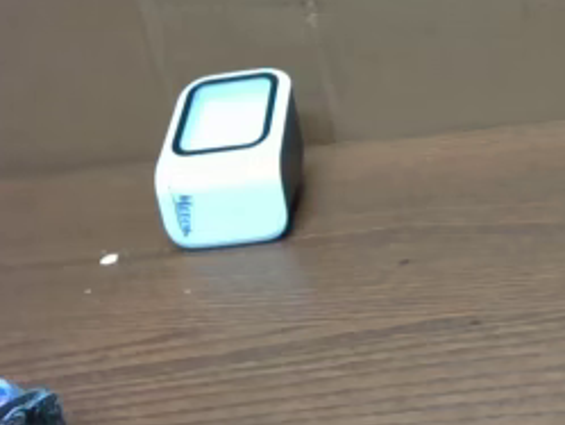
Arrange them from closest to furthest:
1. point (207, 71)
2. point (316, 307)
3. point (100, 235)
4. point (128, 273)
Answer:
point (316, 307) → point (128, 273) → point (100, 235) → point (207, 71)

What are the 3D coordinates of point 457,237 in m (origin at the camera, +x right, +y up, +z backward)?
(0.115, -0.017, -0.476)

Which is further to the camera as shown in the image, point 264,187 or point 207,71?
point 207,71

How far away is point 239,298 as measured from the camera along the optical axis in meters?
0.480

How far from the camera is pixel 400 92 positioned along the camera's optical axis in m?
0.627

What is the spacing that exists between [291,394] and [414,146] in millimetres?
293

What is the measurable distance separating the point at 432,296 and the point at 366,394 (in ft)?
0.270

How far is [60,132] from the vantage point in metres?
0.749

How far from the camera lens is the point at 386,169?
59.1 cm

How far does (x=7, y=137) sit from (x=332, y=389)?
20.04 inches

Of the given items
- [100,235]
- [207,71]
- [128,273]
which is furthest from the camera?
[207,71]

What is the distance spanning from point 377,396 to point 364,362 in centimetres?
2.8

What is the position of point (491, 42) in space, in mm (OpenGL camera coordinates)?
(172, 140, -582)

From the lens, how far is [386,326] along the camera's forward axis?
0.417 m

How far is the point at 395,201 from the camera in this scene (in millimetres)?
541

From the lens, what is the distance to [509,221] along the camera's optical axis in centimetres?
47.7

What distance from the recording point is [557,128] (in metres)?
0.585

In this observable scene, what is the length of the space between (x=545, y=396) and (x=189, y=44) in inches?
17.68

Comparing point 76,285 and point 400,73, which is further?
point 400,73

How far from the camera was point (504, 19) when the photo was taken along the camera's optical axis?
1.866ft

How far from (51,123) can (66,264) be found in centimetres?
21.7

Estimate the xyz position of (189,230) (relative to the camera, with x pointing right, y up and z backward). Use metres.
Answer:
(-0.062, -0.012, -0.540)

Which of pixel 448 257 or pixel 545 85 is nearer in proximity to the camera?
pixel 448 257
